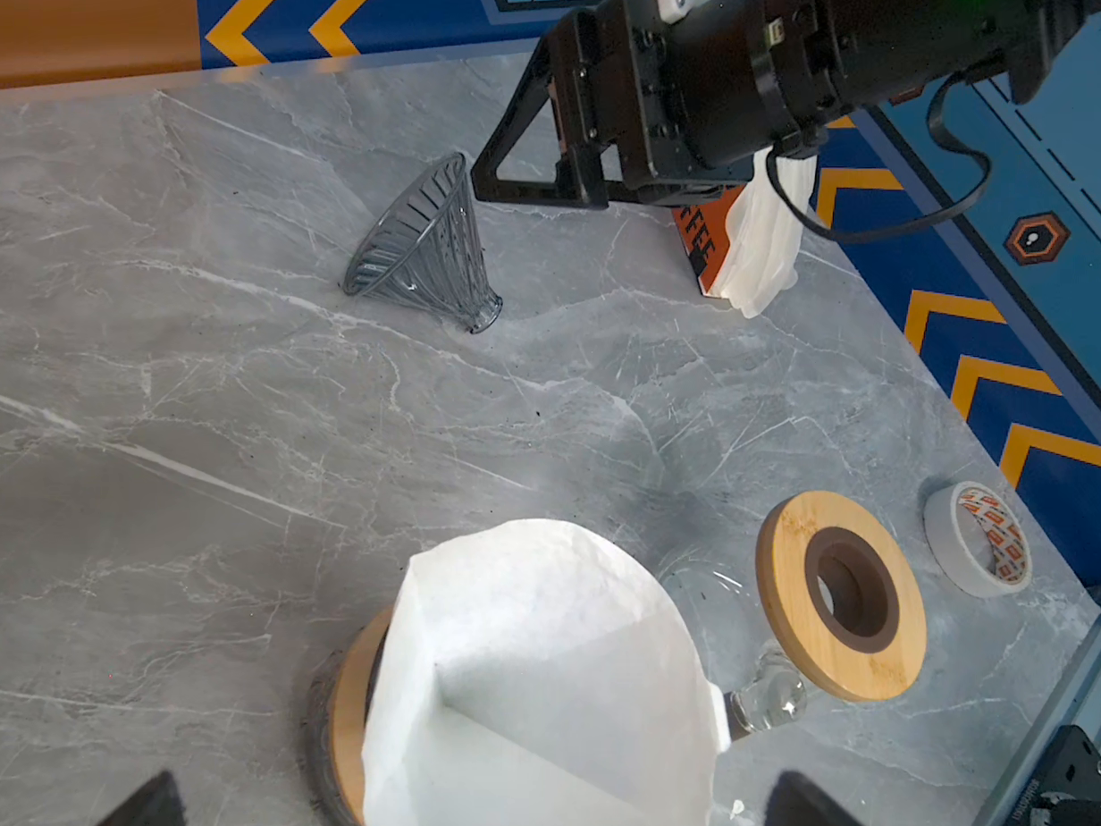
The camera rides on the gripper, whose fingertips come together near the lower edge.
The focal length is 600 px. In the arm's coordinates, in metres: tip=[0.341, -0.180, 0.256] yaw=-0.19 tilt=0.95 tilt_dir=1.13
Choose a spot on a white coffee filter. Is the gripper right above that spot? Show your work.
White coffee filter: at (534, 712)
Spot straight below the gripper: (383, 796)
Error right in the image ≈ 0.064 m
Error up in the image ≈ 0.022 m
Image right, in the arm's axes = (cos(yaw), sin(yaw)) = (cos(-0.19), sin(-0.19)) = (0.982, -0.189)
Image up, in the arm's axes = (-sin(yaw), cos(yaw)) = (0.189, 0.982)
Move = error right × image right + error up × image up = 0.064 × (0.982, -0.189) + 0.022 × (0.189, 0.982) = (0.067, 0.010) m
Goal = tip + move = (0.341, -0.180) + (0.067, 0.010) = (0.408, -0.170) m
Distance to move = √(0.067² + 0.010²) = 0.068 m
Lined up (within 0.02 m)? 0.068 ≥ 0.02, so no
